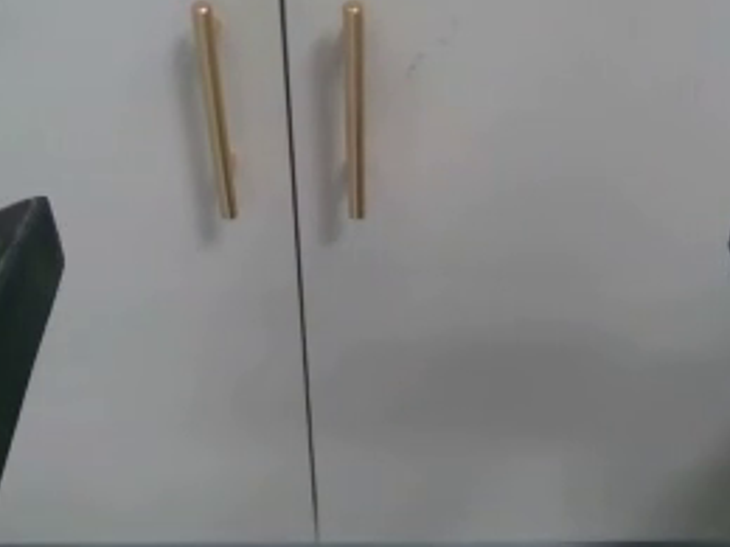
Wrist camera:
| lens-to-surface at (195, 295) distance | 66.4 cm |
| lens-to-surface at (635, 267) distance | 65.8 cm |
| lens-to-surface at (94, 51) distance | 51.9 cm |
| lens-to-surface at (18, 122) distance | 55.2 cm |
